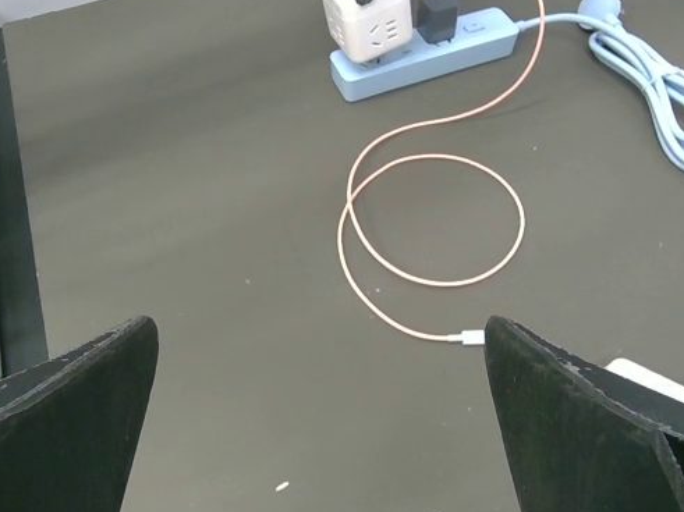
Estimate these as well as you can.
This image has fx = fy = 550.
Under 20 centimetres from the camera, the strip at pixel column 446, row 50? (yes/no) no
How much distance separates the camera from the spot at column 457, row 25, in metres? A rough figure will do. ~0.50 metres
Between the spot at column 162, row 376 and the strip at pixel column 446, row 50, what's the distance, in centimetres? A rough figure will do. ~36 centimetres
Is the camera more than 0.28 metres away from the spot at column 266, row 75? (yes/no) yes
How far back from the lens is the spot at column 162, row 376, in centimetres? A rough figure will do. ~35 centimetres
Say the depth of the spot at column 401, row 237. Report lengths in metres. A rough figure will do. ~0.41 metres
